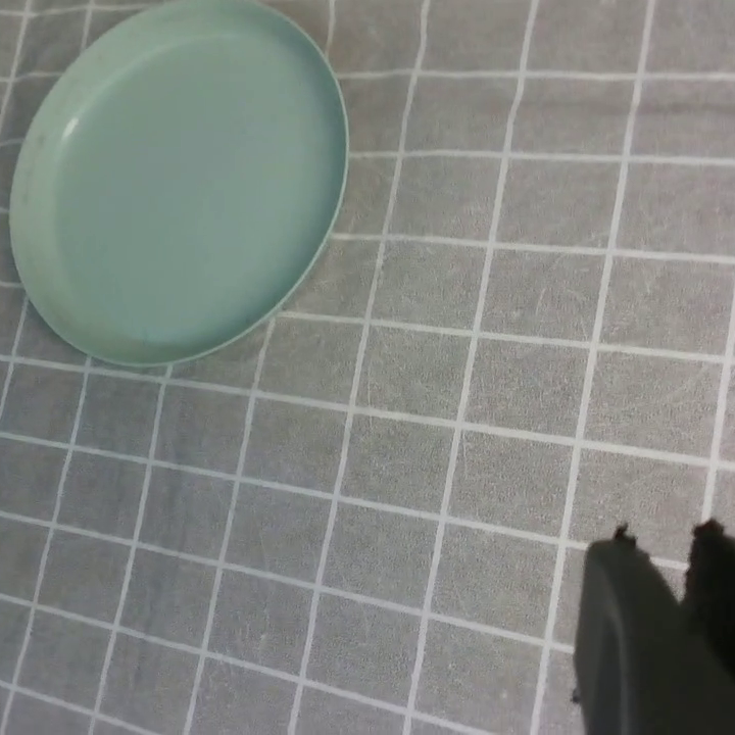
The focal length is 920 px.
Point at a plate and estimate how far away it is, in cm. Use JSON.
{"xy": [177, 187], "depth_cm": 47.3}
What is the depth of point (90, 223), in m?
0.491
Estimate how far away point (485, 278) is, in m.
0.403
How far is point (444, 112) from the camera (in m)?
0.424
